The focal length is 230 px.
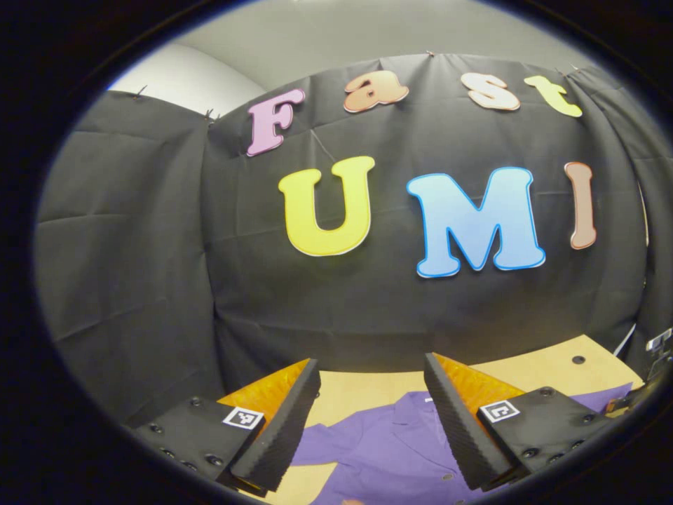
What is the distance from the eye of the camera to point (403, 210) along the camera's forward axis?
632mm

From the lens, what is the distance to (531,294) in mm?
487

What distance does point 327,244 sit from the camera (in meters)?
0.731

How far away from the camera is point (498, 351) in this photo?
536 millimetres

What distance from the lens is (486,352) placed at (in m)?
0.551

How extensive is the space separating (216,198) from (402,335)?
1.051 meters

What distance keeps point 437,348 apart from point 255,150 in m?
1.188

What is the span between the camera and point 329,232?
0.728m

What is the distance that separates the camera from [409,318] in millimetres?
632

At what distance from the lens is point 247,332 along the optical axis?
884mm

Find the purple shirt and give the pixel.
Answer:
[388,452]

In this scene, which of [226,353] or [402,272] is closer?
[402,272]

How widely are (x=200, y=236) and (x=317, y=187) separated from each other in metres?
0.689

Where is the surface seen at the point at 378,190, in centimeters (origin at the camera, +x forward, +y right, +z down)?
(66.2, 12.7, -22.1)

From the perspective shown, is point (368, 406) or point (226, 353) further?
point (226, 353)

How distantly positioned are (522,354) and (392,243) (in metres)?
0.680

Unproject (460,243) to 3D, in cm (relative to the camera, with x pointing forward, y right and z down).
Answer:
(56.5, 35.2, -3.0)
